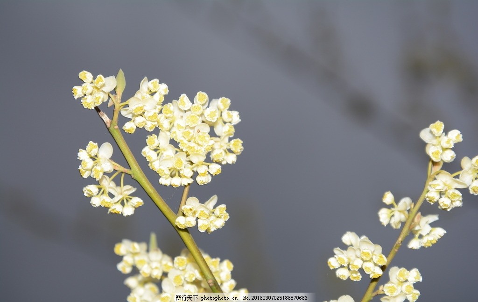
Q1. Can you measure the small green leaf at pixel (120, 83) to the flower stalk at pixel (157, 196)? Answer in a sentence.
A1. The segment joining the small green leaf at pixel (120, 83) and the flower stalk at pixel (157, 196) has a length of 3.2 centimeters.

Q2. What is the direct line distance between the white flower at pixel (357, 258) and the blooming flower sprig at pixel (193, 140)? Answer in a sentence.
A2. From the white flower at pixel (357, 258) to the blooming flower sprig at pixel (193, 140) it is 5.5 centimeters.

Q3. I want to know how far the white flower at pixel (357, 258) is from the camera. Answer in a sentence.
A3. In this image, the depth of the white flower at pixel (357, 258) is roughly 17.5 centimeters.

